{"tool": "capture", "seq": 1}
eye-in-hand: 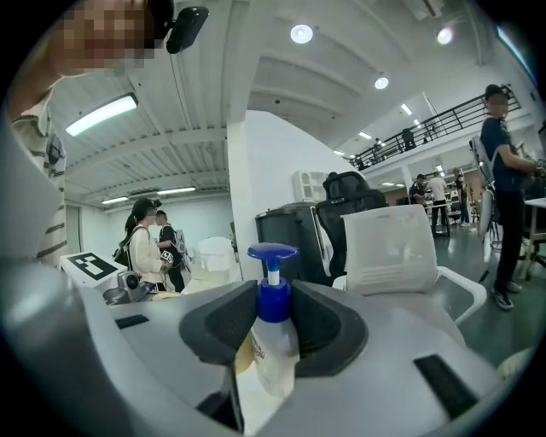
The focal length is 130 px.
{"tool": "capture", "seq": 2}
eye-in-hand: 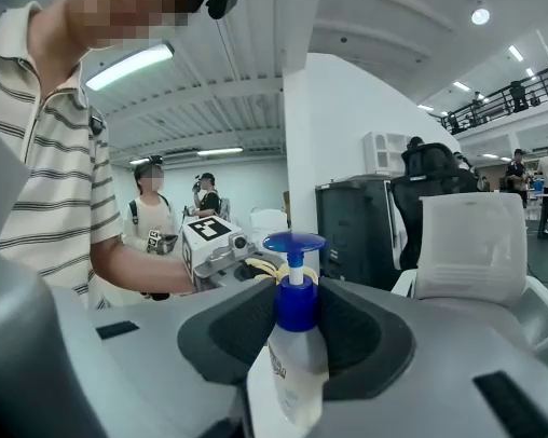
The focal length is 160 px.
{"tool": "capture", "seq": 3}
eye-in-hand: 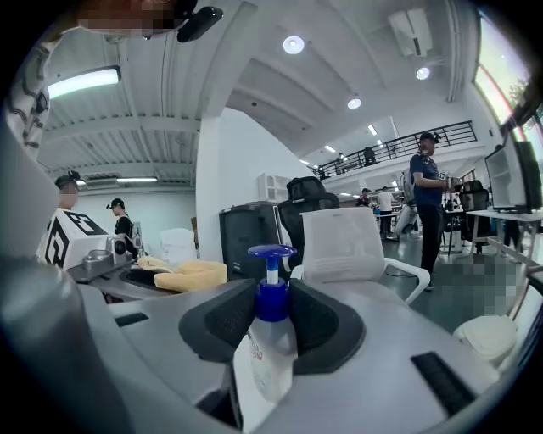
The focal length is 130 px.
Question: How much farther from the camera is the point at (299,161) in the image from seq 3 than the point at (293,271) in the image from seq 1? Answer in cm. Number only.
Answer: 251

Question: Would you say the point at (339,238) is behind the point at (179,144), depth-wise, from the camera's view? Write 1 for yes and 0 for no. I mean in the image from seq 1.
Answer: 0

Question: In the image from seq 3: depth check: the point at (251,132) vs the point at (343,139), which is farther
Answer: point at (343,139)

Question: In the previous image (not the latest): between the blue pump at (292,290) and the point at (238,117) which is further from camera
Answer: point at (238,117)

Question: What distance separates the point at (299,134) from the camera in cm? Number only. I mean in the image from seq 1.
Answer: 282

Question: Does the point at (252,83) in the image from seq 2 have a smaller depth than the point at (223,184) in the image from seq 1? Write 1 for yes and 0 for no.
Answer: 1

